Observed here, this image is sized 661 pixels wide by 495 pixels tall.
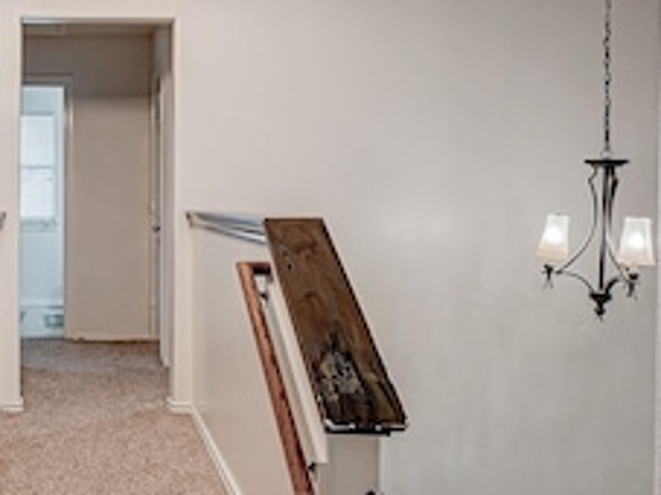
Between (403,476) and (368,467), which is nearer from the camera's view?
(368,467)

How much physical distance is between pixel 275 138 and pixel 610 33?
6.21 ft

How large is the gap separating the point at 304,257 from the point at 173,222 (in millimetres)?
2229

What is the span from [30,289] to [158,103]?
263 cm

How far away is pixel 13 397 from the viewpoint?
12.2ft

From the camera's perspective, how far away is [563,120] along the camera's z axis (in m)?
4.72

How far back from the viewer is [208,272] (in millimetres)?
3425

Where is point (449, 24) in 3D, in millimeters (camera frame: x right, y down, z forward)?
(577, -1197, 4489)

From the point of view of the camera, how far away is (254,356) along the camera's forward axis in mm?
2535

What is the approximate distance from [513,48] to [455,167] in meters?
0.71

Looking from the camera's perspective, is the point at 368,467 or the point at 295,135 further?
the point at 295,135

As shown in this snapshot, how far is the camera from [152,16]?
13.0 ft

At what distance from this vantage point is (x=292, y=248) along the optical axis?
2.04m

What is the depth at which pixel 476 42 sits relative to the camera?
4541 millimetres

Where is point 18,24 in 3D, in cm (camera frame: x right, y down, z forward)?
(-160, -117, 376)

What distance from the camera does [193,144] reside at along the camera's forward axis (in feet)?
13.2

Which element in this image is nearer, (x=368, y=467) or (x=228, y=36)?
(x=368, y=467)

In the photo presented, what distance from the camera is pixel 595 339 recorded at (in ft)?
15.9

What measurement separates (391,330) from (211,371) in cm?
136

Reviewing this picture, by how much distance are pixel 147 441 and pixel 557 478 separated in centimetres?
239

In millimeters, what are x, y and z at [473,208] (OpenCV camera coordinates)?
(686, -222, 4581)
